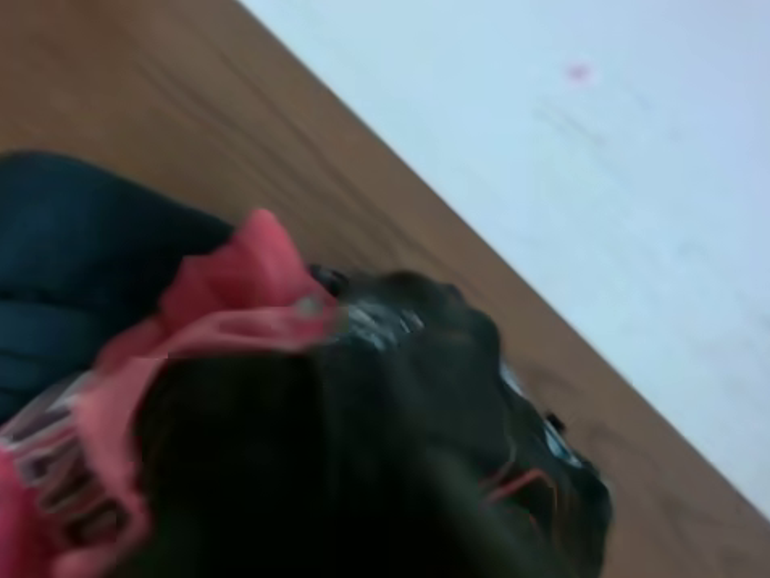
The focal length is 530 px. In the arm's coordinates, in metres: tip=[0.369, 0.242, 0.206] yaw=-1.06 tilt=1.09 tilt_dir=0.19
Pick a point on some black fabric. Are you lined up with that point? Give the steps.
Black fabric: pixel (62, 244)
Going straight down, the gripper lands at: (91, 550)
Gap right in the image ≈ -0.053 m
Gap up in the image ≈ 0.119 m
Image right, in the arm's axes = (cos(yaw), sin(yaw)) = (cos(-1.06), sin(-1.06)) = (0.489, -0.872)
Image up, in the arm's axes = (-sin(yaw), cos(yaw)) = (0.872, 0.489)
Move = gap right * image right + gap up * image up = -0.053 * (0.489, -0.872) + 0.119 * (0.872, 0.489) = (0.078, 0.104) m
New position = tip + move = (0.369, 0.242) + (0.078, 0.104) = (0.447, 0.346) m
Length of the move = sqrt(0.078^2 + 0.104^2) = 0.130 m
Lined up (within 0.02 m)? 0.130 >= 0.02, so no
